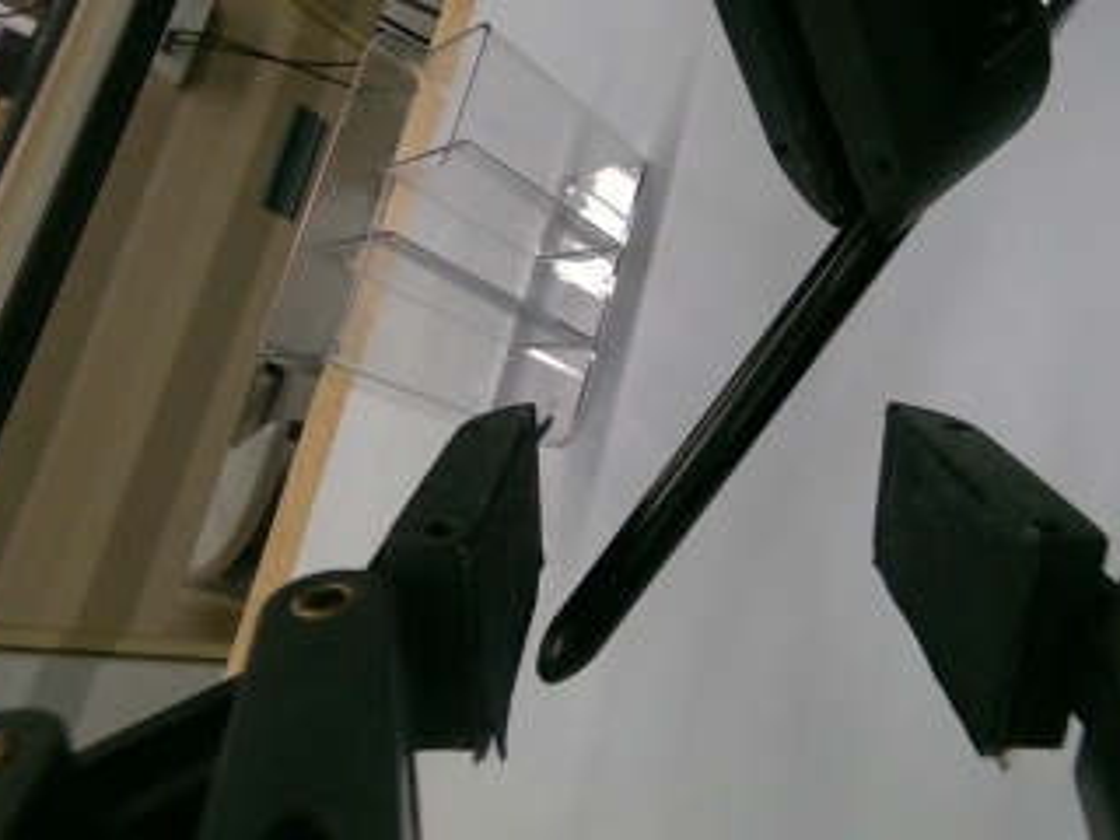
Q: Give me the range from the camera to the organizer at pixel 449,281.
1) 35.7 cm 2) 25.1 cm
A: 2
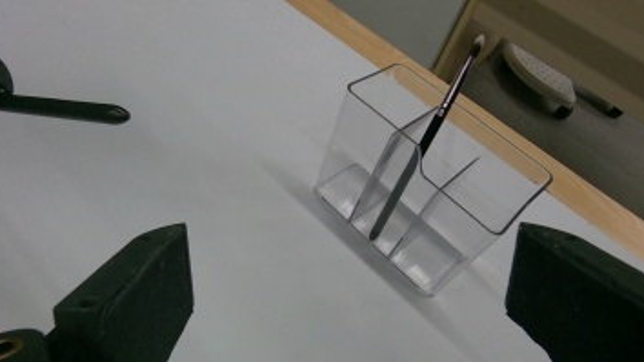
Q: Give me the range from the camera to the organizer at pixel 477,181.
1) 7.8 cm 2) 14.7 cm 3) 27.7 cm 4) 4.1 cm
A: 3
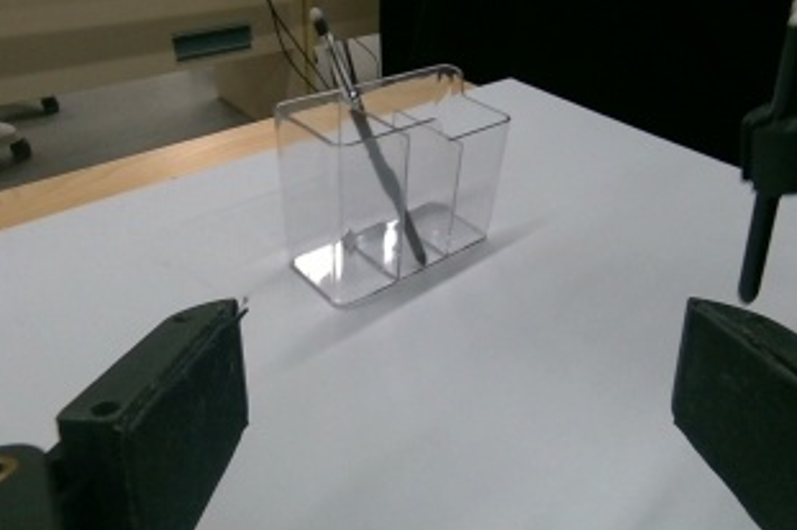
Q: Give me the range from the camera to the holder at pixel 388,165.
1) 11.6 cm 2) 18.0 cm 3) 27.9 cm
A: 3
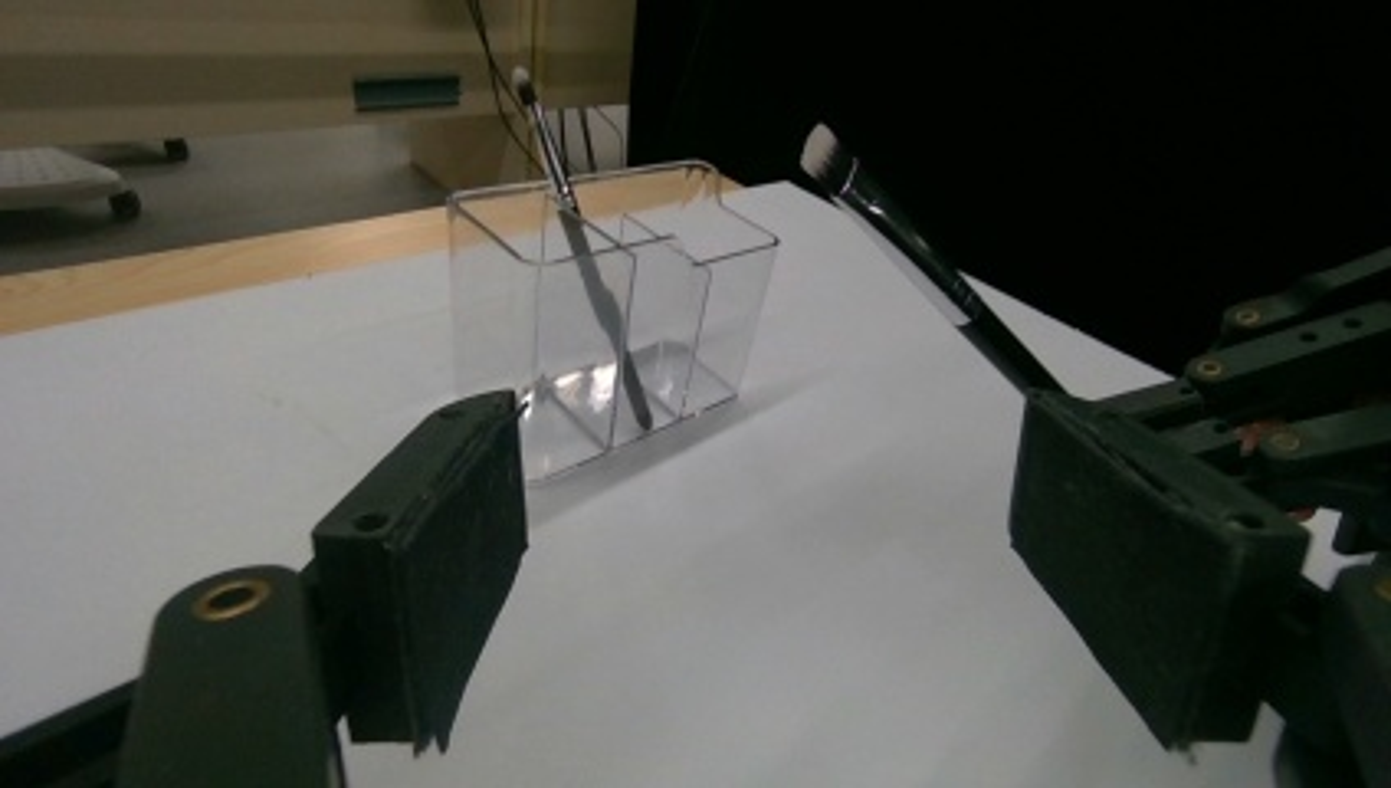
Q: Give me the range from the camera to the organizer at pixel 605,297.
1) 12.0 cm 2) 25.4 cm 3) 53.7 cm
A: 2
